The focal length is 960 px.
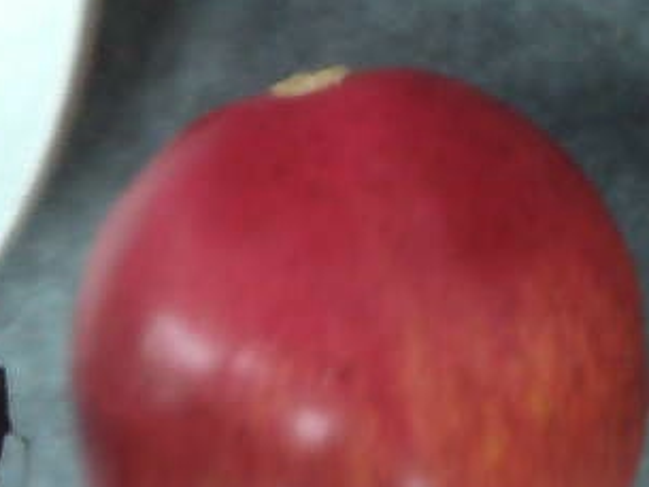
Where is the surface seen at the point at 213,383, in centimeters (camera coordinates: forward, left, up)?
(10.7, 1.2, -1.5)

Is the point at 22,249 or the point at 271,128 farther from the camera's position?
the point at 22,249

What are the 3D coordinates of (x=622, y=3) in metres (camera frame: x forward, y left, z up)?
(0.157, -0.050, 0.040)

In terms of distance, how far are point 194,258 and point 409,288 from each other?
0.084 feet

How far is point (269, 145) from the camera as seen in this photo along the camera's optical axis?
119 millimetres

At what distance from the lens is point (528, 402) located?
105 millimetres

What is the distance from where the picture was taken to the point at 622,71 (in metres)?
0.159

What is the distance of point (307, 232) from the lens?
11.0 centimetres

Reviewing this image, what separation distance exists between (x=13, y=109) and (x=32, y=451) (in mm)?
70

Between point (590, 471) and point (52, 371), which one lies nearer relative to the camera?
point (590, 471)

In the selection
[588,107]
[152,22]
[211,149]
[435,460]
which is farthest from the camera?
[152,22]

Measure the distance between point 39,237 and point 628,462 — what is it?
124 mm

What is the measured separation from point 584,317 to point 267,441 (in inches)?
1.52

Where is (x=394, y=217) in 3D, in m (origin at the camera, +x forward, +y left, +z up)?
(0.110, -0.008, 0.003)

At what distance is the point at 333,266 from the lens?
0.352ft

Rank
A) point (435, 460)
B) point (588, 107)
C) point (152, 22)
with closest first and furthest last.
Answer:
point (435, 460) < point (588, 107) < point (152, 22)

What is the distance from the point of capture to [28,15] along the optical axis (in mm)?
175

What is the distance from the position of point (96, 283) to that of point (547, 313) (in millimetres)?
57

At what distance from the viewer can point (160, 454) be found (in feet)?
0.358

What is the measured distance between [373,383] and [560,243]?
2.9 cm

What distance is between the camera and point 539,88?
16.3cm

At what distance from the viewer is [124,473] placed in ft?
0.370
